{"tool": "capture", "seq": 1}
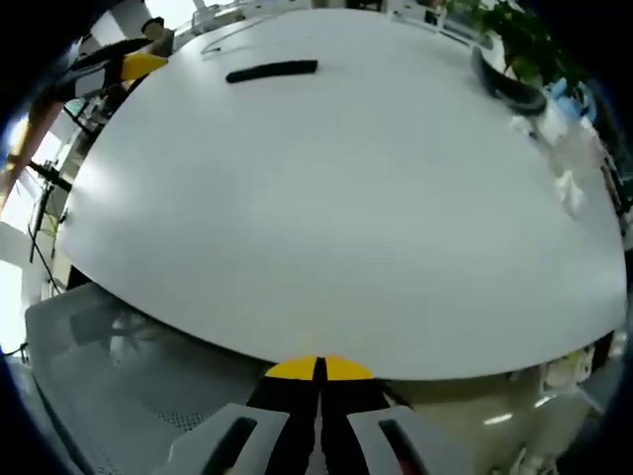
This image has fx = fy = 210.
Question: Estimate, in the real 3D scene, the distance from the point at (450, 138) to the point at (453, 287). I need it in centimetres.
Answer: 16.7 centimetres

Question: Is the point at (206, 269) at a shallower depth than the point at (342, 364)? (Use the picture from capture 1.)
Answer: no

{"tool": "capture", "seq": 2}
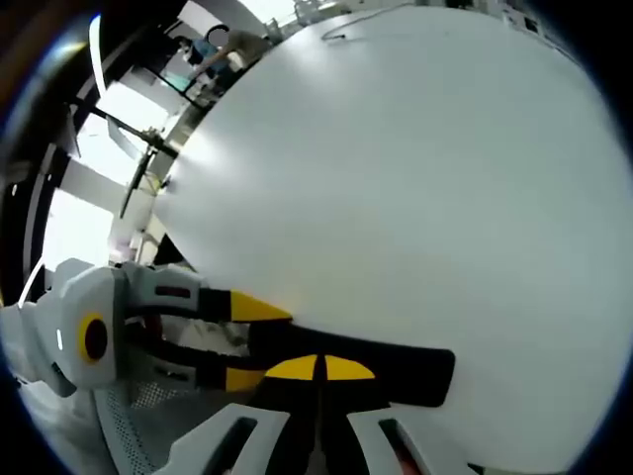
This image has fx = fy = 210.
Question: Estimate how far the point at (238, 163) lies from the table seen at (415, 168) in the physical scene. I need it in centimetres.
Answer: 25.1 centimetres

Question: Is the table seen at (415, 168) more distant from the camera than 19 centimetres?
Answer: no

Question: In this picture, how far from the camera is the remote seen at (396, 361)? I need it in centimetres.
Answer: 10.7 centimetres

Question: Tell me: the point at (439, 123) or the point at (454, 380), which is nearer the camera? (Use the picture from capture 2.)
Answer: the point at (454, 380)

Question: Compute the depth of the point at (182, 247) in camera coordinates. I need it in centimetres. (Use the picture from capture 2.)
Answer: 30.2 centimetres

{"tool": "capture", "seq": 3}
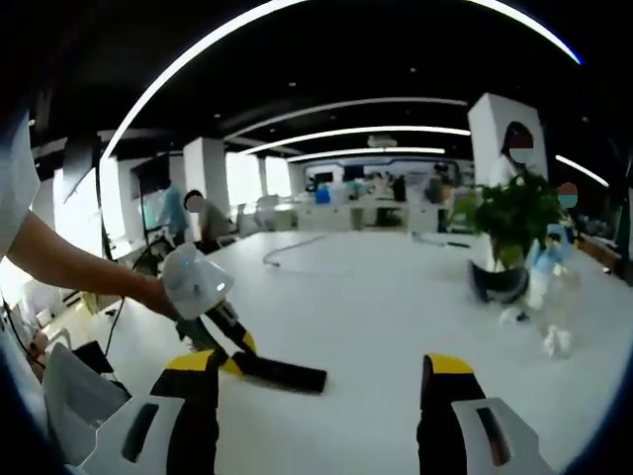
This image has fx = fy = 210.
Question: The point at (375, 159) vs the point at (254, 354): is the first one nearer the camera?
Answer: no

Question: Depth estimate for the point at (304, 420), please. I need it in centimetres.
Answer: 20.3 centimetres

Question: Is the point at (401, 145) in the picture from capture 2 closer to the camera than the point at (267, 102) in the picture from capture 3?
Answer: yes

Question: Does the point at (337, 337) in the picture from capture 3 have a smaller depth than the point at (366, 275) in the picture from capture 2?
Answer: no

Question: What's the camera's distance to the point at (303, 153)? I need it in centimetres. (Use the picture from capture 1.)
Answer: 18.0 centimetres

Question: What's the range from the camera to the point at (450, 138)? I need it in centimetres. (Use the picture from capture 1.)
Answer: 17.5 centimetres

